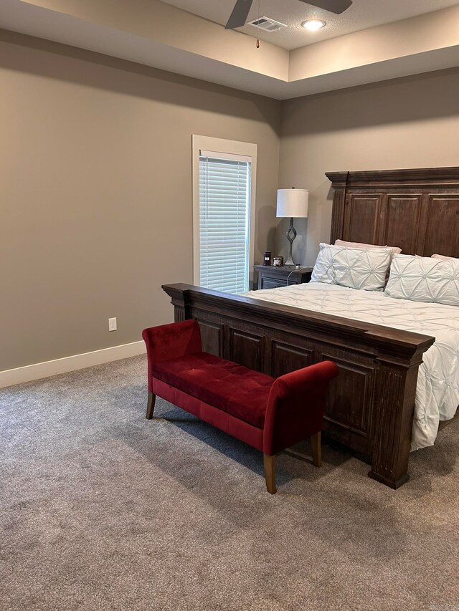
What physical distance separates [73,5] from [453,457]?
383cm

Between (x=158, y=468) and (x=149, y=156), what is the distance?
2934 millimetres

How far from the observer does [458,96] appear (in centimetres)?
398

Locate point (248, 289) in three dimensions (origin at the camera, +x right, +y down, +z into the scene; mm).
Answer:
(231, -191, 5500)

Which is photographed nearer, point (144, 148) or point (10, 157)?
point (10, 157)

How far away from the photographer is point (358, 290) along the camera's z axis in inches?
161

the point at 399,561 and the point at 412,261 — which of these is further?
the point at 412,261

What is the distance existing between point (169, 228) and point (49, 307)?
1421 mm

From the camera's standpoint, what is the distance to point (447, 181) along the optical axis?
408 cm

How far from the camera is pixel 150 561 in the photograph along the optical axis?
1.90m

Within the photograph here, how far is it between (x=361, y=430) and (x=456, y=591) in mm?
904

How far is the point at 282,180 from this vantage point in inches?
217

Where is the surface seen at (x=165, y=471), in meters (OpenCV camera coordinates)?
(-0.36, 0.94, 2.57)

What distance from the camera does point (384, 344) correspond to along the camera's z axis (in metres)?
2.27

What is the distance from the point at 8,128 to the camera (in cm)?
345

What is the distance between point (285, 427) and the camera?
7.54 feet

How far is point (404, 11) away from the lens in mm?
3564

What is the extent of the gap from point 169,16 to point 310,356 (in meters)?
2.85

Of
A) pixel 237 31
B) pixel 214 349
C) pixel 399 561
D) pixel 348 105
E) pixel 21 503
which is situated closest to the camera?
pixel 399 561

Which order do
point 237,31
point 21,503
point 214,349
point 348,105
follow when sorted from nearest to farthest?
point 21,503 < point 214,349 < point 237,31 < point 348,105

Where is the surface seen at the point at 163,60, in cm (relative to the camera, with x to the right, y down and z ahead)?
(-58, -215, 398)

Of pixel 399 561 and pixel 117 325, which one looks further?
pixel 117 325

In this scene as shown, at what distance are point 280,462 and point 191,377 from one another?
28.4 inches
